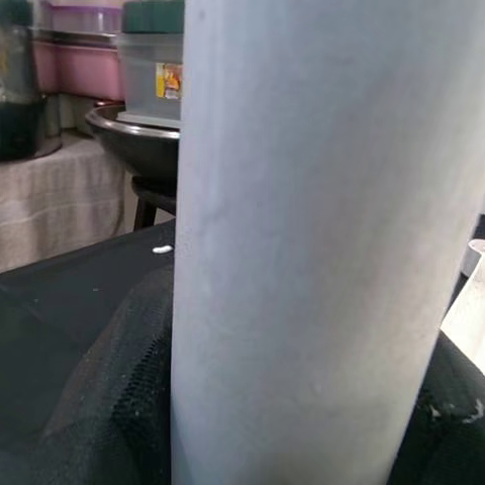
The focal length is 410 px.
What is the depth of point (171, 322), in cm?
6.7
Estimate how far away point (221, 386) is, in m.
0.055
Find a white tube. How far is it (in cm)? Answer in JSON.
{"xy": [347, 121], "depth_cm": 4.7}
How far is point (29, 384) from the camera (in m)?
0.241
